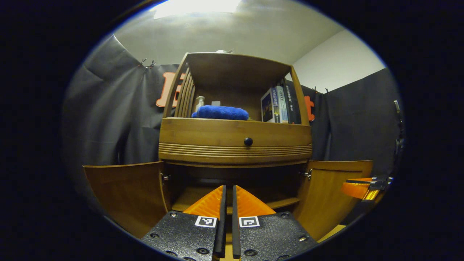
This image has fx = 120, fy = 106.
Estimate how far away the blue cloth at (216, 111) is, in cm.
40.5
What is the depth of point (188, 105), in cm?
63.0
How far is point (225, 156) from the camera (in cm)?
31.7
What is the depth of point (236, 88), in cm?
74.7
